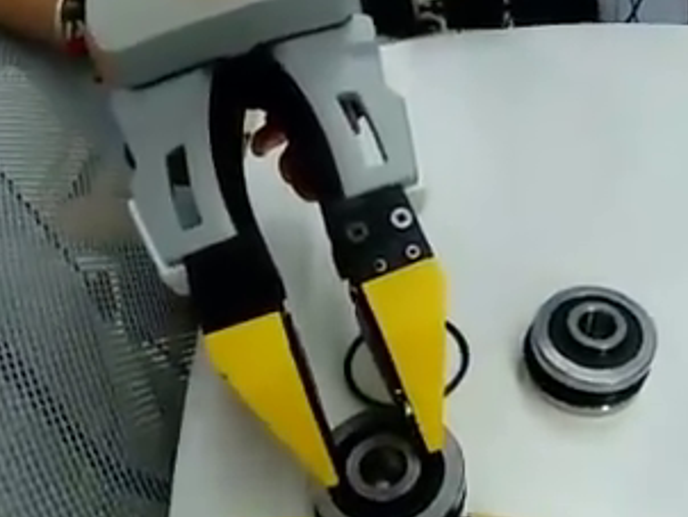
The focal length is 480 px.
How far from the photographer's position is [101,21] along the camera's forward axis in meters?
0.105

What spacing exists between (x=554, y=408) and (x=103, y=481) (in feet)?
0.627

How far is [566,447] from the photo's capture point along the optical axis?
0.125m

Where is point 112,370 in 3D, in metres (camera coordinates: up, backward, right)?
(-0.054, -0.221, -0.118)

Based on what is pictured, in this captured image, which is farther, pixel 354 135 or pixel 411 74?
pixel 411 74

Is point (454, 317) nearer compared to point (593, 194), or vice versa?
point (454, 317)

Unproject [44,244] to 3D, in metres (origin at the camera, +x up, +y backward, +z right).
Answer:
(0.009, -0.201, -0.145)

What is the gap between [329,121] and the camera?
131 millimetres

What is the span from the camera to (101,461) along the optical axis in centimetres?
18.9

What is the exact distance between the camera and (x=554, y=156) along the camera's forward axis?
0.256 meters

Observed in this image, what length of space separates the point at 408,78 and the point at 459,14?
3.197 meters

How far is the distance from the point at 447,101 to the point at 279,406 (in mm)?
297

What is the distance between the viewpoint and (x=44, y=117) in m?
0.224

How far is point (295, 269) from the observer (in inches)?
8.75

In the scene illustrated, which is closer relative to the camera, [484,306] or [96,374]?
[484,306]

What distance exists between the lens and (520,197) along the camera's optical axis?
23.0cm

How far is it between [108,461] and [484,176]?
240 millimetres
